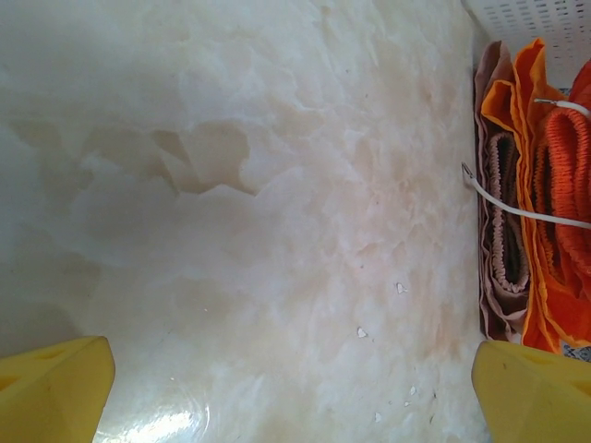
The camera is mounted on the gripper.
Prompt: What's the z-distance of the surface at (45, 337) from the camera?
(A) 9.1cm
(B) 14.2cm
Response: A

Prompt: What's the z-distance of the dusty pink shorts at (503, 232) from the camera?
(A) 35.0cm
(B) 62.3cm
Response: A

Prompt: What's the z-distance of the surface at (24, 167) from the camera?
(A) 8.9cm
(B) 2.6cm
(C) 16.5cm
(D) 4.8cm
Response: A

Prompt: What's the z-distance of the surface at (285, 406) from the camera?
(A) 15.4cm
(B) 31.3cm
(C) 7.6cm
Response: A

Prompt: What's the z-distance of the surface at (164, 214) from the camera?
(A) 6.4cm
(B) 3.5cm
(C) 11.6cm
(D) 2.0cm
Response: C

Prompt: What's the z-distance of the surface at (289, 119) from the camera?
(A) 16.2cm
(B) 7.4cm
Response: A

